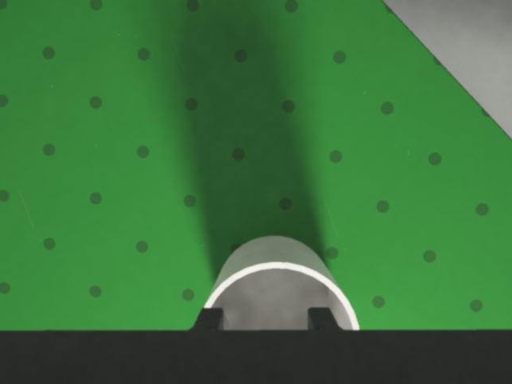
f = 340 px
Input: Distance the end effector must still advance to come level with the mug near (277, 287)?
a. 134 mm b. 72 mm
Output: a.
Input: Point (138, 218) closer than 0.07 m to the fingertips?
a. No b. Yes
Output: a.
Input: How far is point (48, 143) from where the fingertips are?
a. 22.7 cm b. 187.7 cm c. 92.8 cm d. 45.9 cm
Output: a.
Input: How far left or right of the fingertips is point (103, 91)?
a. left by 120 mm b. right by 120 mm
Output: a.
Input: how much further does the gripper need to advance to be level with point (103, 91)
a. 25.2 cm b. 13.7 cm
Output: b.
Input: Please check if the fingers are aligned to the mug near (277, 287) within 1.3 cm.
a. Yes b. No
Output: b.
